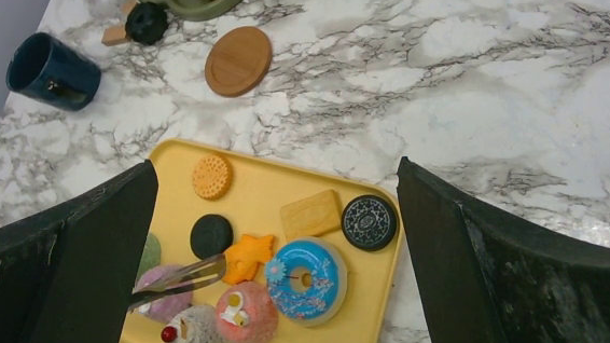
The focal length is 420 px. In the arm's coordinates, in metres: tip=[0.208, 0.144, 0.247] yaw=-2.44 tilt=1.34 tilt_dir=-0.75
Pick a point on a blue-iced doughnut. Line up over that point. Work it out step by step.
Blue-iced doughnut: at (304, 280)
Where the gripper would land: (416, 253)
Error right in the picture: about -0.090 m
Error up in the picture: about -0.018 m
Picture right, in the arm's axes = (cos(yaw), sin(yaw)) = (cos(-2.44), sin(-2.44)) = (-0.764, -0.645)
Picture up, in the arm's axes = (-sin(yaw), cos(yaw)) = (0.645, -0.764)
Move = error right * picture right + error up * picture up = -0.090 * (-0.764, -0.645) + (-0.018) * (0.645, -0.764) = (0.057, 0.072) m
New position = tip + move = (0.208, 0.144) + (0.057, 0.072) = (0.265, 0.216) m
Distance to move = sqrt(0.057^2 + 0.072^2) = 0.092 m
Lined up to begin with (within 0.02 m)? 0.092 >= 0.02, so no
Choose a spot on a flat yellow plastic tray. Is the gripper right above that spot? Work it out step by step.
Flat yellow plastic tray: at (268, 180)
Where the gripper would land: (416, 253)
Error right in the picture: about -0.135 m
Error up in the picture: about 0.079 m
Picture right, in the arm's axes = (cos(yaw), sin(yaw)) = (cos(-2.44), sin(-2.44)) = (-0.764, -0.645)
Picture up, in the arm's axes = (-sin(yaw), cos(yaw)) = (0.645, -0.764)
Move = error right * picture right + error up * picture up = -0.135 * (-0.764, -0.645) + 0.079 * (0.645, -0.764) = (0.154, 0.027) m
New position = tip + move = (0.208, 0.144) + (0.154, 0.027) = (0.362, 0.171) m
Distance to move = sqrt(0.154^2 + 0.027^2) = 0.156 m
Lined up (within 0.02 m)? 0.156 >= 0.02, so no
